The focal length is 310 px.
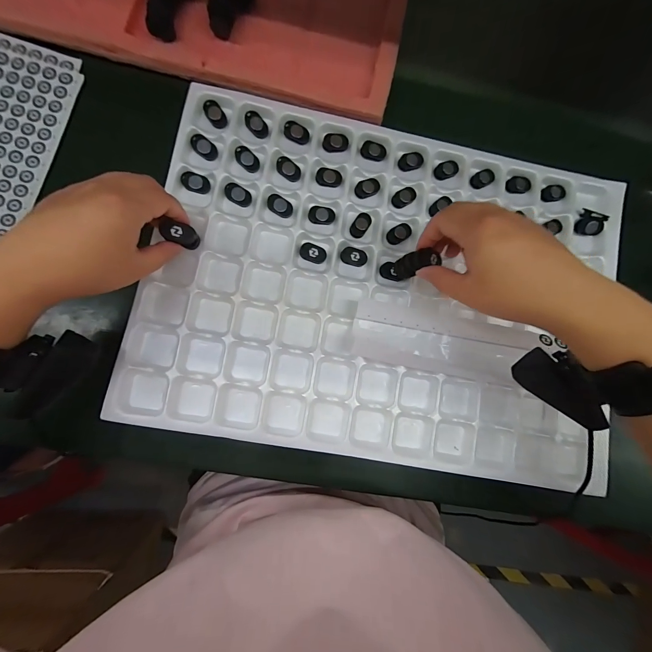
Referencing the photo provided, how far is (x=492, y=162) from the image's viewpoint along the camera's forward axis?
35.4cm

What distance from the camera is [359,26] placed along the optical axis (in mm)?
368

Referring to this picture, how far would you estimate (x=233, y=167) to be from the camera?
33.3 centimetres

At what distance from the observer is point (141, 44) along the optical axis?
1.090ft

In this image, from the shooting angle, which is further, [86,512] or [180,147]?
[86,512]

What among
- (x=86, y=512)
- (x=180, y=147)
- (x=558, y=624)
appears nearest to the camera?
(x=180, y=147)

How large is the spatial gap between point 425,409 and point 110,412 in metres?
0.307

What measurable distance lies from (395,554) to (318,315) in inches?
8.41

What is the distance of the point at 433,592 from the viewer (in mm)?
211

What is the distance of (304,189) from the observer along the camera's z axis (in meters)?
0.330

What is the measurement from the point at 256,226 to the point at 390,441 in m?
0.262

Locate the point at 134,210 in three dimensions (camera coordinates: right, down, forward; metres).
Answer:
(-0.140, -0.085, 0.224)

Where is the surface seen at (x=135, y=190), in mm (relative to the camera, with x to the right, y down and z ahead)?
(-143, -102, 231)

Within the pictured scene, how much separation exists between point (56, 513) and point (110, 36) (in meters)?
1.041

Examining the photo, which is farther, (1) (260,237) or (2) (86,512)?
(2) (86,512)

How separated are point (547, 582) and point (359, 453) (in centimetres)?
127.6

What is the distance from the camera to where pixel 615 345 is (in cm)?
18.2

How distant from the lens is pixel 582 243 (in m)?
0.376

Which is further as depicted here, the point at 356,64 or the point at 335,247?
the point at 356,64

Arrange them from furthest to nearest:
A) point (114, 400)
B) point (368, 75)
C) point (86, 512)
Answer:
point (86, 512), point (368, 75), point (114, 400)

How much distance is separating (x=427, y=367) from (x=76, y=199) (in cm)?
33.0

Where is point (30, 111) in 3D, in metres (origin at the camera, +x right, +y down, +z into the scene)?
(-0.310, -0.225, 0.323)

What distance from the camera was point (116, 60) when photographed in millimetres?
336
